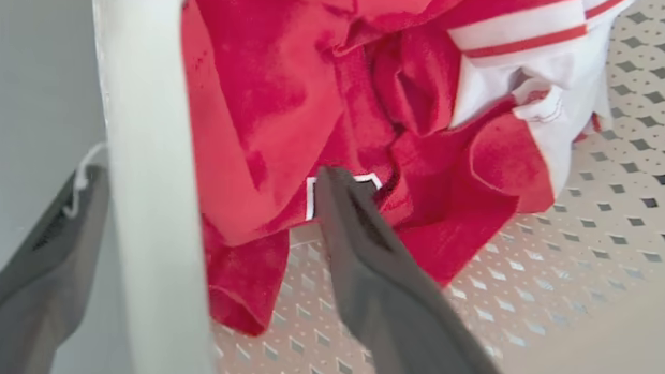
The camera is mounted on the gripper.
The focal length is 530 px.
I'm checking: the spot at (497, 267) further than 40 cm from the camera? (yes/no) No
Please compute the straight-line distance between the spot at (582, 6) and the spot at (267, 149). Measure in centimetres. approx 11 cm
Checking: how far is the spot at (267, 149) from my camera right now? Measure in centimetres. Looks like 14 cm.
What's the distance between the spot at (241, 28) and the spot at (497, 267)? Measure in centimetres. Estimated: 17 cm.
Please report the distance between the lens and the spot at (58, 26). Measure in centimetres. 18 cm, roughly.
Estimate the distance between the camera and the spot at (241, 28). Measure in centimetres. It's roughly 12 cm from the lens.
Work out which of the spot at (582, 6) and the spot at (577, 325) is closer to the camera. The closer one is the spot at (582, 6).
